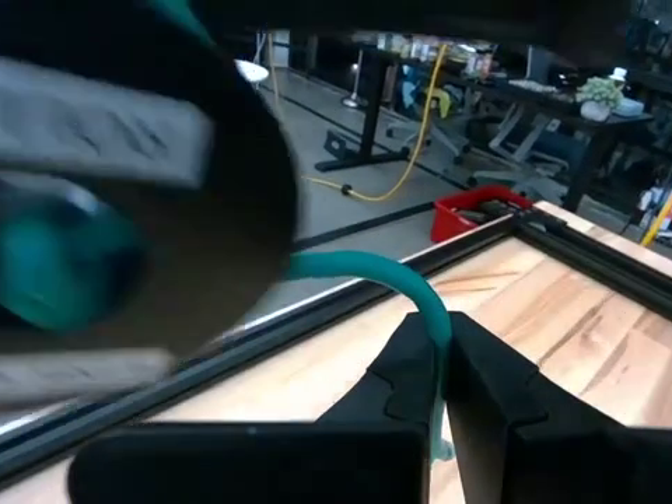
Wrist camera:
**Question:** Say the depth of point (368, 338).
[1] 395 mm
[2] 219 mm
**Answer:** 1

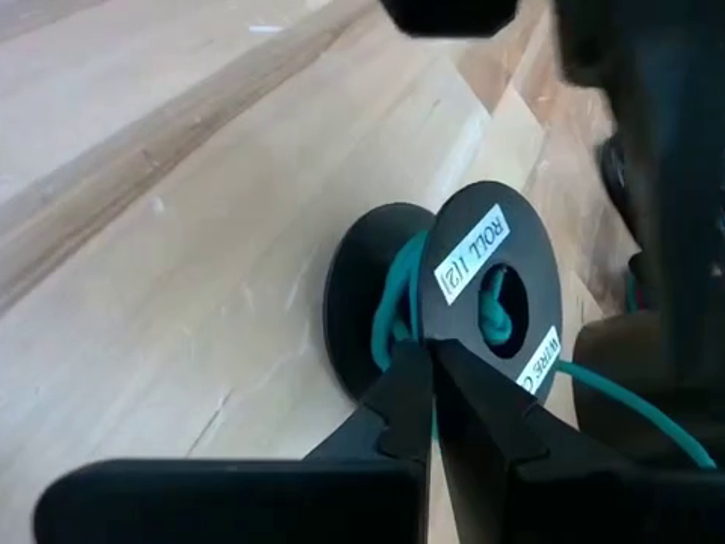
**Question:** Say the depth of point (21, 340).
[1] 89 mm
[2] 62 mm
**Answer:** 1

